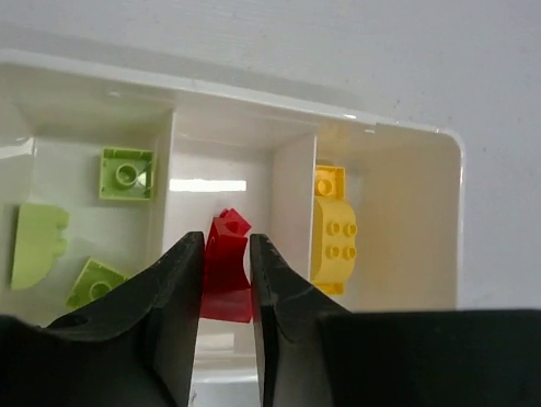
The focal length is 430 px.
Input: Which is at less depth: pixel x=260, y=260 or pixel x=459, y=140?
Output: pixel x=260, y=260
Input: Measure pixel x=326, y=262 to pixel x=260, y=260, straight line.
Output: 7.1 in
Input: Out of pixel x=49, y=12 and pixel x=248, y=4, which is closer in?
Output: pixel x=49, y=12
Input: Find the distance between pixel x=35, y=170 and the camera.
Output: 10.1 in
